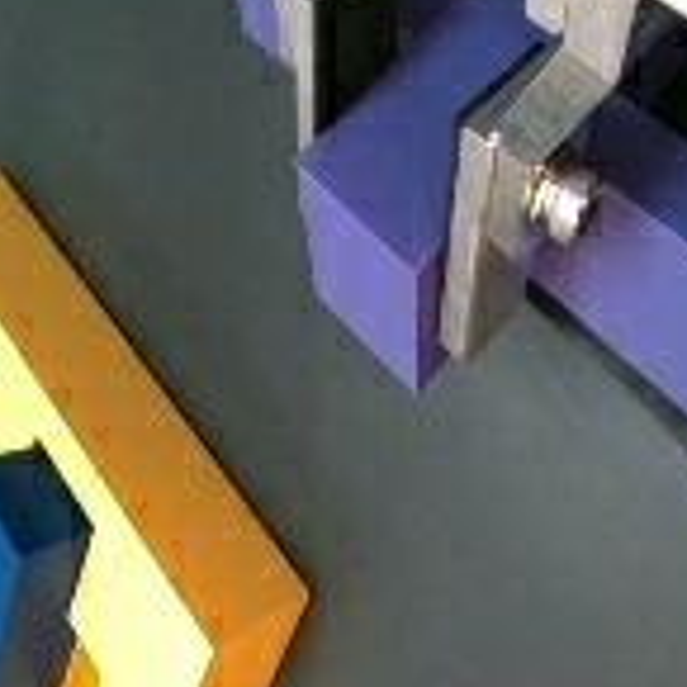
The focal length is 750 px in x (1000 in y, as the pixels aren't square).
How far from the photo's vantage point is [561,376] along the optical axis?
215mm

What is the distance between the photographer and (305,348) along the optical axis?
269 millimetres

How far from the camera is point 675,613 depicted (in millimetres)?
199

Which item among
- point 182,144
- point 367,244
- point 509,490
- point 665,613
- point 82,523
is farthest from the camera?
point 182,144

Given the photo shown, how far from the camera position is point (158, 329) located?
0.313 meters

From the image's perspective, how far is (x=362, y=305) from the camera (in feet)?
0.495

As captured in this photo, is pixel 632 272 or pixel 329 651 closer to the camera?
pixel 632 272

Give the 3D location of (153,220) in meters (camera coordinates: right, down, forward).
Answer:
(-0.078, -0.038, 0.311)

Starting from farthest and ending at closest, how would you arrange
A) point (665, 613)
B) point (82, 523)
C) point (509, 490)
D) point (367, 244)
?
point (82, 523) > point (509, 490) > point (665, 613) > point (367, 244)

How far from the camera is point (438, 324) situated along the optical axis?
14.5 cm

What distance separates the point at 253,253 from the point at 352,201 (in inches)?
5.67

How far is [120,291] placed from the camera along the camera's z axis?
32.5 centimetres

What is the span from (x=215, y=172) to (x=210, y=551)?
0.356ft

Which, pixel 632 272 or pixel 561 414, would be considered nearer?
pixel 632 272

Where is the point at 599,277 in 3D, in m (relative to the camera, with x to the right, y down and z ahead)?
(0.052, -0.010, 0.149)

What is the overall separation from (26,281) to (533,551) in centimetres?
22.0

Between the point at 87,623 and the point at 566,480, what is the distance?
0.558 ft

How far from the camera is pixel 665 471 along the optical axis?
0.199m

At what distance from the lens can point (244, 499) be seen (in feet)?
0.948

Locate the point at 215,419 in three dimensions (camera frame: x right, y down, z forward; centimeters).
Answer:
(-5.1, 2.3, 29.6)

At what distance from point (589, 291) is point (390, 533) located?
0.390 feet

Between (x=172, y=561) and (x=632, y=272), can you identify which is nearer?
(x=632, y=272)

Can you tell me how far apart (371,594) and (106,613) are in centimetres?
9.2
